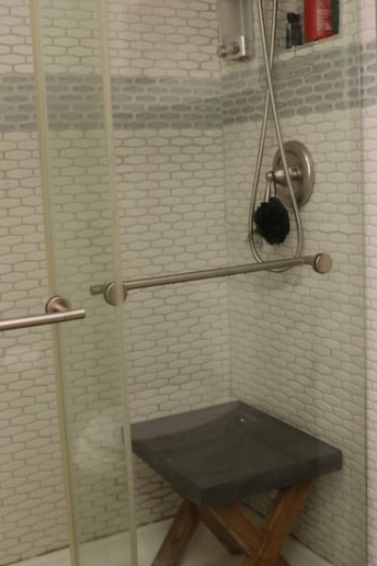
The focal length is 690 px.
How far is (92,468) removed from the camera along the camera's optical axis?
148 cm

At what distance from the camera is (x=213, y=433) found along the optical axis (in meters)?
1.72

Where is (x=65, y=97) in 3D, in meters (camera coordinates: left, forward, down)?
(0.24, 1.32, -0.36)

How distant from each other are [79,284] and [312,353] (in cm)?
68

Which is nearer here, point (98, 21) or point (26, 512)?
point (98, 21)

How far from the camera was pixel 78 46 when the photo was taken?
130 centimetres

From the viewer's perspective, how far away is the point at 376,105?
1653mm

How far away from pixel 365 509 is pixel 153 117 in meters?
1.14

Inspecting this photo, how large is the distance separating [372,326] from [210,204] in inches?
20.4

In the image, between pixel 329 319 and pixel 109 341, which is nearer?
pixel 109 341

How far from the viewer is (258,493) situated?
170 centimetres

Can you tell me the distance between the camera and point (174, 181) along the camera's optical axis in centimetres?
163

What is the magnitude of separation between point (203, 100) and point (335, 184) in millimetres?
393

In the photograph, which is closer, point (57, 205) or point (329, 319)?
point (57, 205)

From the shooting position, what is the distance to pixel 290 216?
1.71 metres

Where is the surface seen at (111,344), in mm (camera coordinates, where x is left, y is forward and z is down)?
(163, 1458, 129)

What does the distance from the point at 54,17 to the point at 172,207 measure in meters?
0.52

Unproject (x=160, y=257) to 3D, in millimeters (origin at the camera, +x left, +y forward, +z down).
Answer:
(66, 1607, -62)

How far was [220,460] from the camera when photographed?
1687 millimetres

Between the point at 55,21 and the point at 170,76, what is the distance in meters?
0.35

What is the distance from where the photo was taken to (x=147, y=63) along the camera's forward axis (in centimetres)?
153
